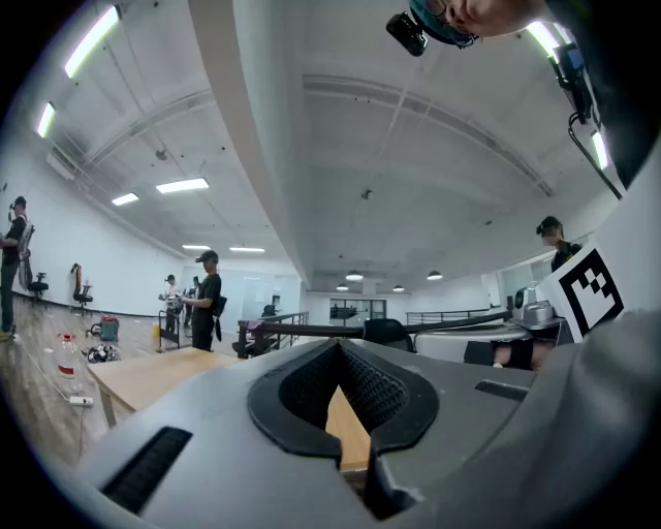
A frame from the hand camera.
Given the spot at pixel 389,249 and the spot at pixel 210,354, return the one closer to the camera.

The spot at pixel 210,354, it seems.

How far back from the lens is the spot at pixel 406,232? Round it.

Roughly 4.0 m.

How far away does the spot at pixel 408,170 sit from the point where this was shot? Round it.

2.4 m from the camera.

